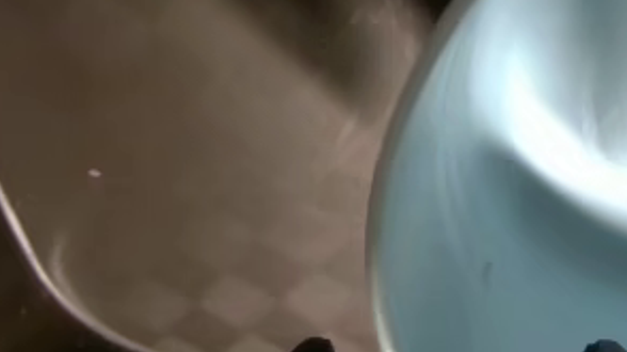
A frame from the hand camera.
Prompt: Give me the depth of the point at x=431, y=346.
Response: approximately 8.8 cm

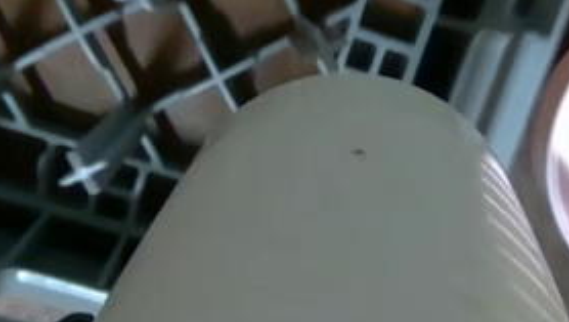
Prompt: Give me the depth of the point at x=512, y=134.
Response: approximately 18.1 cm

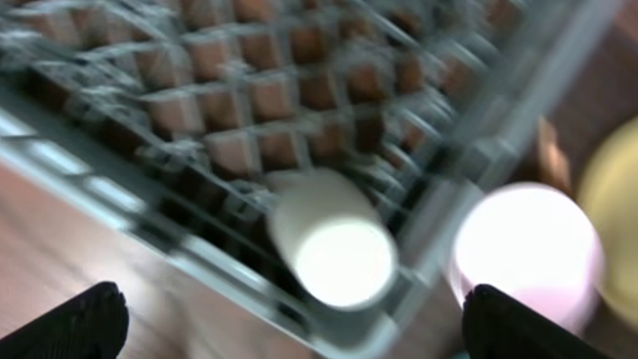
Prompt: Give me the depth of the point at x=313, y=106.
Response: approximately 32.4 cm

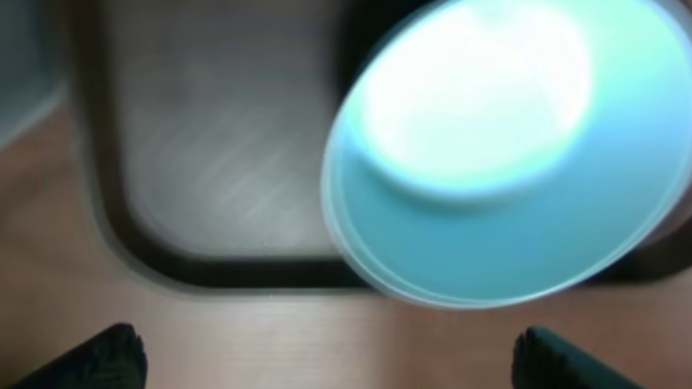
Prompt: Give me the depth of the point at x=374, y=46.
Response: approximately 17.8 cm

